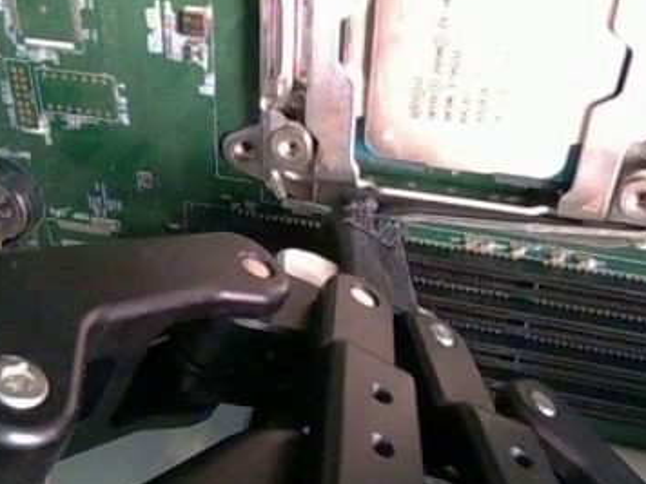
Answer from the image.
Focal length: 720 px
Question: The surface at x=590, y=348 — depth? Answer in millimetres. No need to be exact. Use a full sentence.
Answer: The surface at x=590, y=348 lies at roughly 162 millimetres from the camera.

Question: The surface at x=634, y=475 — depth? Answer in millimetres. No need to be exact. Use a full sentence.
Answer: The surface at x=634, y=475 lies at roughly 108 millimetres from the camera.

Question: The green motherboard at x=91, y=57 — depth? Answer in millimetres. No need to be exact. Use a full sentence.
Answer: The green motherboard at x=91, y=57 lies at roughly 159 millimetres from the camera.

